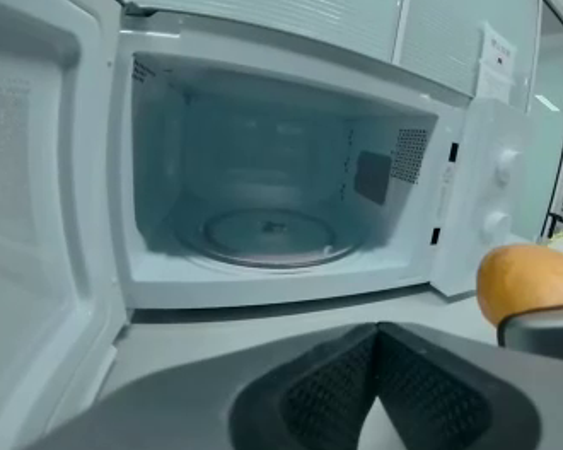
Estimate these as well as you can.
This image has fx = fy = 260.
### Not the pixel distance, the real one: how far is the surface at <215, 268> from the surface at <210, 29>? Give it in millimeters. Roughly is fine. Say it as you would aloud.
two hundred one millimetres

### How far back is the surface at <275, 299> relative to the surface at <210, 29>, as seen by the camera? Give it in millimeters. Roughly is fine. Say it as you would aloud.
eighty-six millimetres

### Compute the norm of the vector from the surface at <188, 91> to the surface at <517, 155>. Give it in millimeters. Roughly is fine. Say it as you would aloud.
four hundred forty-one millimetres

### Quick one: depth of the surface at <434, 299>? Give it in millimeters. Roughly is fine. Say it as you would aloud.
two hundred seventy-nine millimetres

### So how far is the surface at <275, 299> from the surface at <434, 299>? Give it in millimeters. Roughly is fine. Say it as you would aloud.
one hundred ninety-five millimetres

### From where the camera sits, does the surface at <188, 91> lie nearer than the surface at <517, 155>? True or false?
false

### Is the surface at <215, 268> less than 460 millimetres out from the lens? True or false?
true

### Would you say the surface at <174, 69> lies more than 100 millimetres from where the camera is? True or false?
true

